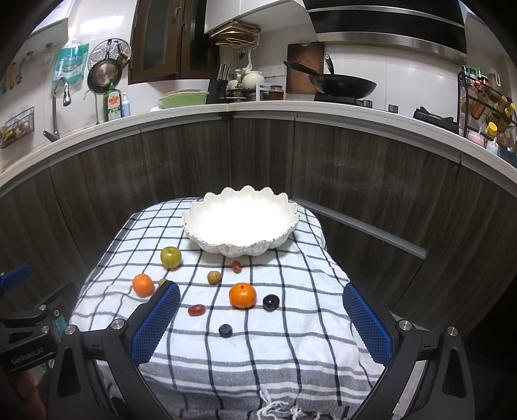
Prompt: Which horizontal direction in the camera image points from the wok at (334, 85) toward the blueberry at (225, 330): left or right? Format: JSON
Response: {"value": "left"}

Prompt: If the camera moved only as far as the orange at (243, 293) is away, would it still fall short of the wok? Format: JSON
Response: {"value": "yes"}

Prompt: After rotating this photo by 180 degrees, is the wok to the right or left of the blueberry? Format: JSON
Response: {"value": "left"}

